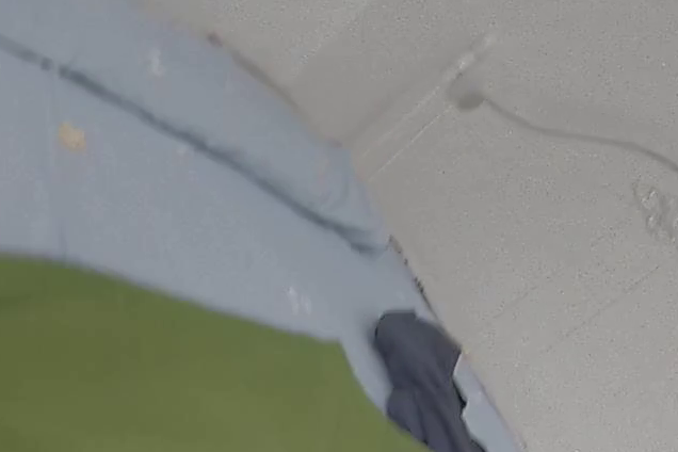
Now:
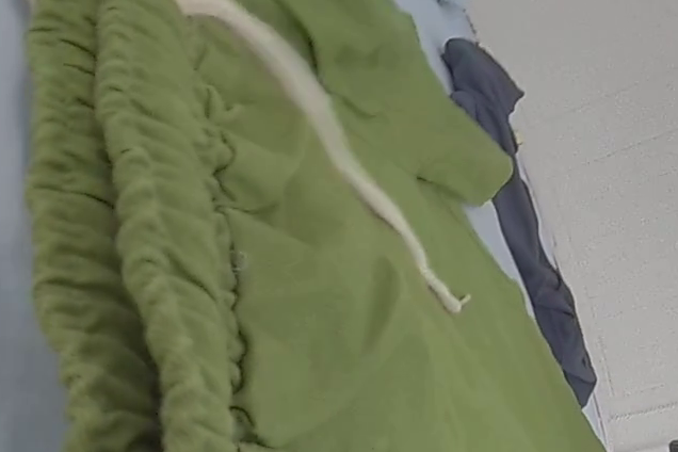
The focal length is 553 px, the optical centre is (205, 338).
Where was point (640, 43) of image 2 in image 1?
[560, 221]
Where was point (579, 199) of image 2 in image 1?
[539, 394]
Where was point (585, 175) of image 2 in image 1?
[540, 368]
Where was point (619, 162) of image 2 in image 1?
[570, 347]
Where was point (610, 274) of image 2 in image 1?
out of view
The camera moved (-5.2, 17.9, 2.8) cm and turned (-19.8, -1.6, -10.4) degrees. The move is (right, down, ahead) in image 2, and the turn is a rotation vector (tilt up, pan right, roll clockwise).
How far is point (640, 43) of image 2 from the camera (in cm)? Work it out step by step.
Match in image 1: (560, 221)
Lens distortion: too large to triangulate
Depth by eye ≈ 92.8 cm
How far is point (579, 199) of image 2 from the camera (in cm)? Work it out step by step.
Match in image 1: (539, 394)
Lens distortion: too large to triangulate
Depth by eye ≈ 103.4 cm
